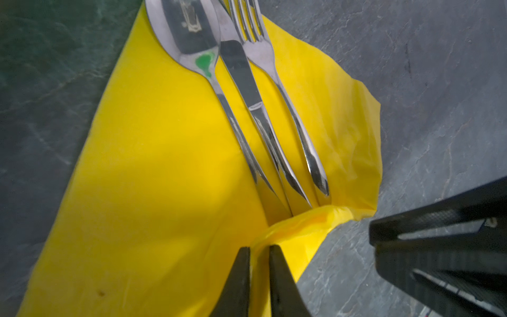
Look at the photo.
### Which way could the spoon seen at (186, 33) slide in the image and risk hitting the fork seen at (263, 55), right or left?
right

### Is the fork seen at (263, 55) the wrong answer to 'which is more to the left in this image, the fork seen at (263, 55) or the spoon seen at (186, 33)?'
yes

